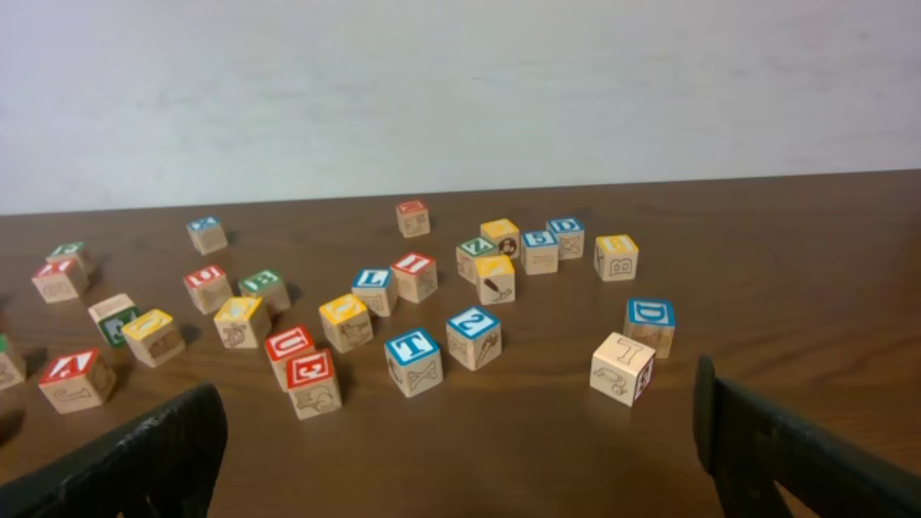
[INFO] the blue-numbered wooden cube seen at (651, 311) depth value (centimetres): 33.6
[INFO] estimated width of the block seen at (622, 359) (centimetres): 3.9
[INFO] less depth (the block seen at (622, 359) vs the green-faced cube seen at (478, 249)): block
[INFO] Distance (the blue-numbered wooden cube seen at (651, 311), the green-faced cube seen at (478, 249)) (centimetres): 15.9
